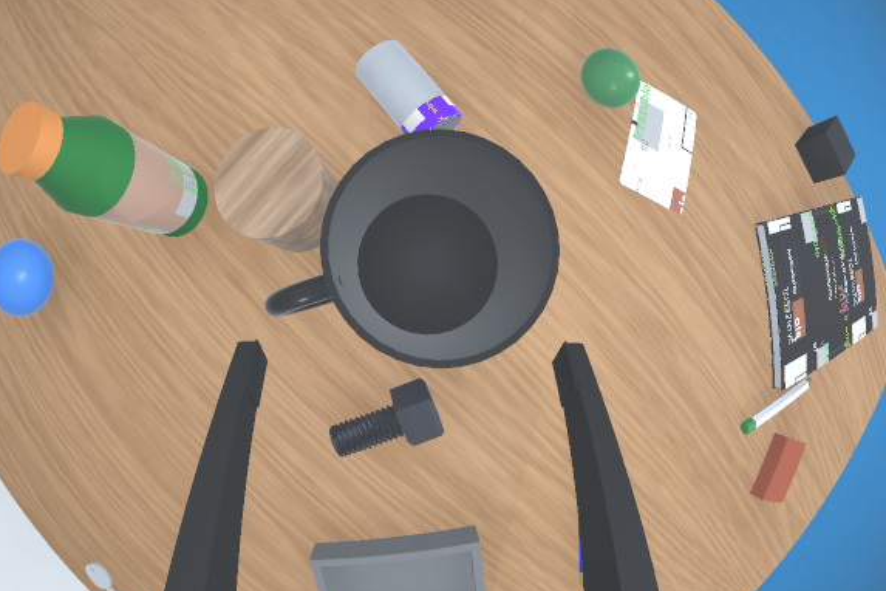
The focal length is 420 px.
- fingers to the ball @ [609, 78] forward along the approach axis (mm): 154
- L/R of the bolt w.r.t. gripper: left
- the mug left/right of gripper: right
